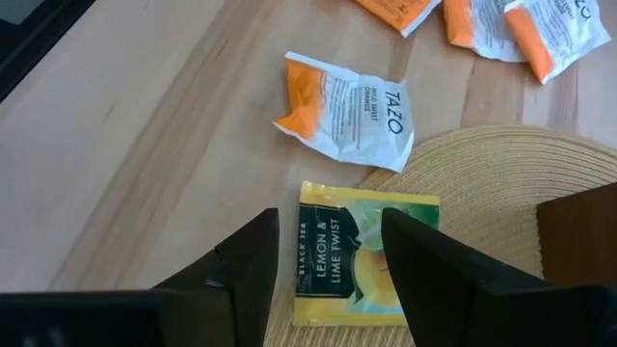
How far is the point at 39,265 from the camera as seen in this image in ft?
0.427

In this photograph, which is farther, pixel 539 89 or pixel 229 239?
pixel 539 89

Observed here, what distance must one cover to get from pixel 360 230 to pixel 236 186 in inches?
2.58

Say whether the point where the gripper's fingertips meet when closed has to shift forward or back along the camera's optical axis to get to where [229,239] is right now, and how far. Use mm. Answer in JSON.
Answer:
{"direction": "back", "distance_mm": 30}

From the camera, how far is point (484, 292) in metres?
0.057

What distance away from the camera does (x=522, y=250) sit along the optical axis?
0.575 ft

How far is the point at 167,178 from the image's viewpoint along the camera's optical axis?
0.500ft

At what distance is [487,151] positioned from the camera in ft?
0.640

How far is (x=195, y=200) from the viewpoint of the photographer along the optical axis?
0.151m

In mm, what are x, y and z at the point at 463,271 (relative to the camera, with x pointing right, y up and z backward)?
(32, -20, -64)

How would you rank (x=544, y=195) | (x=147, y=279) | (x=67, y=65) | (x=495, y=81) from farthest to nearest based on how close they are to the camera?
(x=495, y=81)
(x=544, y=195)
(x=67, y=65)
(x=147, y=279)

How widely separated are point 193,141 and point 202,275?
11.2 cm

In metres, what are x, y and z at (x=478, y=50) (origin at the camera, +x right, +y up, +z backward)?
(0.121, 0.086, -0.220)

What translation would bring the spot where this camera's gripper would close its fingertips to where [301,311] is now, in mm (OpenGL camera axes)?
(-13, -44, -30)

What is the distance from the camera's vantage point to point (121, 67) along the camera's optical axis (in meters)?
0.168

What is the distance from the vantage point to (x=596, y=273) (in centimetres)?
14.1

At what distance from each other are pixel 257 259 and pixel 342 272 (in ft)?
0.276

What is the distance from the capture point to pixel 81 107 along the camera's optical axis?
156 millimetres

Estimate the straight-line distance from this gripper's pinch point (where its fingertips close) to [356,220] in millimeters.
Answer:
53

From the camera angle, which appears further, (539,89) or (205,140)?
(539,89)

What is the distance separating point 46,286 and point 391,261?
0.454 feet

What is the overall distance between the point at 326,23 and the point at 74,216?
179mm

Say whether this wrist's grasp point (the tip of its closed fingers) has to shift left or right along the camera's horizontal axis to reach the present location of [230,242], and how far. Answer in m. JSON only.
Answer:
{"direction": "left", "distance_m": 0.029}

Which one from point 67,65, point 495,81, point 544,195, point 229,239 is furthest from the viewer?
point 495,81

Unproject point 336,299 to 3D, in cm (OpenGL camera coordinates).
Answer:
(1.4, -5.8, -14.4)

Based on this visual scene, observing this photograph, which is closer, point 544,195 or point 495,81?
point 544,195

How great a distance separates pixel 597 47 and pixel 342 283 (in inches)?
11.37
